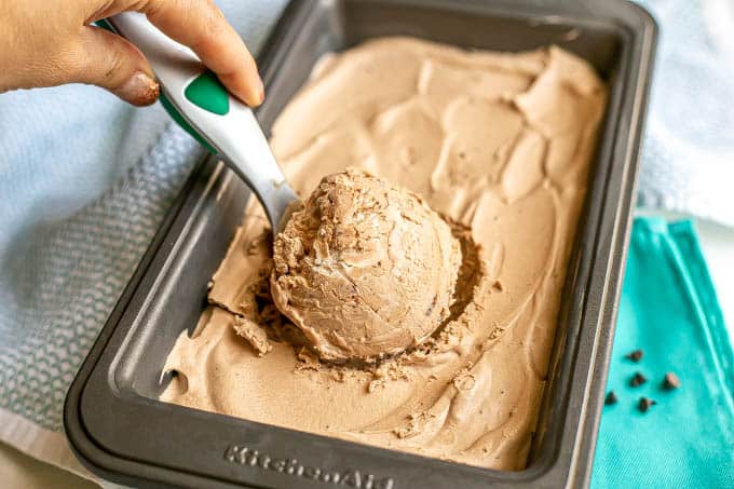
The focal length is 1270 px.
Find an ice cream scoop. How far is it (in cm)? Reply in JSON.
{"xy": [208, 111], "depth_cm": 43.5}
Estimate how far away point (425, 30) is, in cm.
54.0
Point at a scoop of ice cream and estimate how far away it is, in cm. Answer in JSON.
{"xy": [364, 268], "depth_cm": 41.4}
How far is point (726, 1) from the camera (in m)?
0.58
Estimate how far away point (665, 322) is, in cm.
47.6
